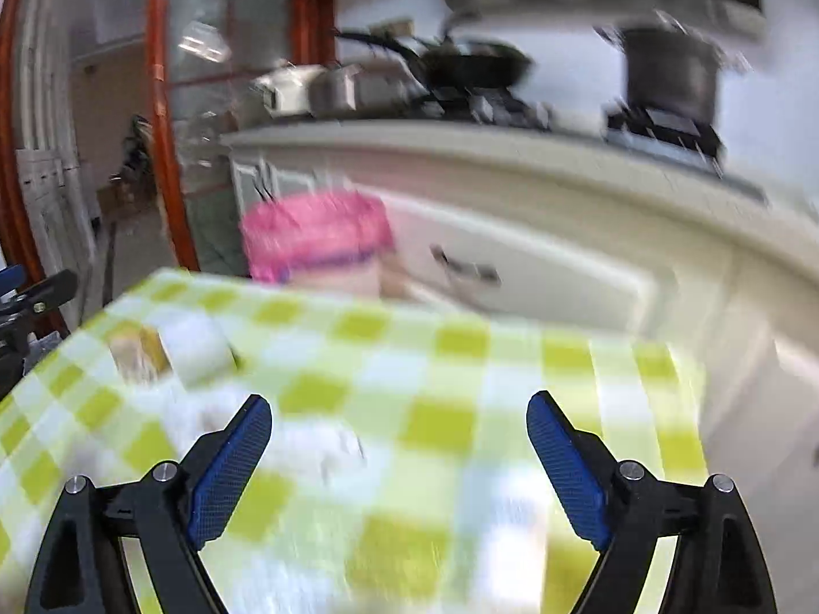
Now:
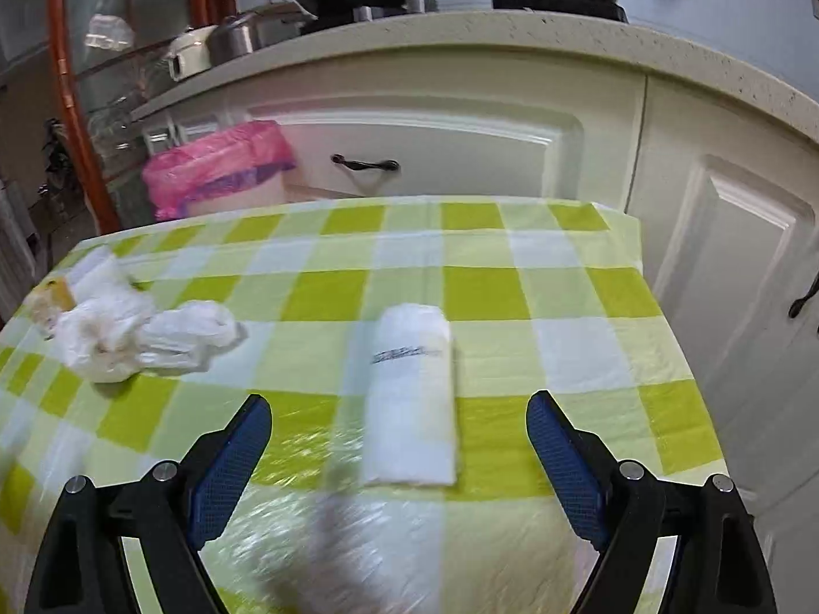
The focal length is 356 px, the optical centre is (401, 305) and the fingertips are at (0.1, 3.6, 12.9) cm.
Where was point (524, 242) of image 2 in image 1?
[609, 391]
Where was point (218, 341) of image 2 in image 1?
[342, 466]
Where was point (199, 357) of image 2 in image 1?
[319, 473]
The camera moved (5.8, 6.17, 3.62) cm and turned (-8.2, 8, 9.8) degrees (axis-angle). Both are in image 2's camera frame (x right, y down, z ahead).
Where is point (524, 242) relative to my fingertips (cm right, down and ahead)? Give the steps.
Same point in image 1: (609, 391)
Lens distortion: too large to triangulate
Estimated depth ≈ 28.6 cm
Right of the camera ≈ 10.4 cm
Down from the camera ≈ -5.3 cm
Offset = (right, down, depth) - fingertips = (10.4, -5.3, 28.6) - (0.1, 3.6, 12.9) = (10.3, -8.9, 15.7) cm
Between the fingers? no
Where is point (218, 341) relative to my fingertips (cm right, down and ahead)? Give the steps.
Same point in image 1: (342, 466)
Lens distortion: too large to triangulate
Estimated depth ≈ 21.1 cm
Right of the camera ≈ -12.0 cm
Down from the camera ≈ 2.4 cm
Offset = (right, down, depth) - fingertips = (-12.0, 2.4, 21.1) - (0.1, 3.6, 12.9) = (-12.1, -1.2, 8.2) cm
Between the fingers? no
